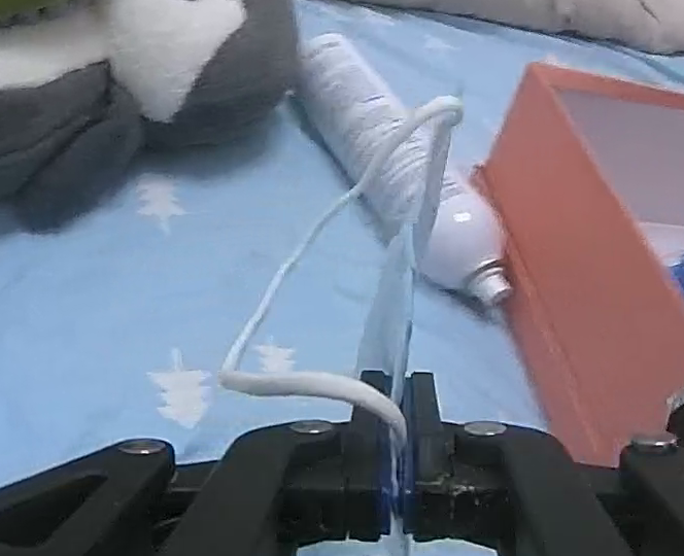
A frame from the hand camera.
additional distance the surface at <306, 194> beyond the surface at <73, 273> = 0.097 m
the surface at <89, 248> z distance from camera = 0.403 m
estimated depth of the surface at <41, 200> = 0.393 m
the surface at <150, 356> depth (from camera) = 0.369 m
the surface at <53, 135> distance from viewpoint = 0.382 m
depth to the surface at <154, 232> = 0.425 m
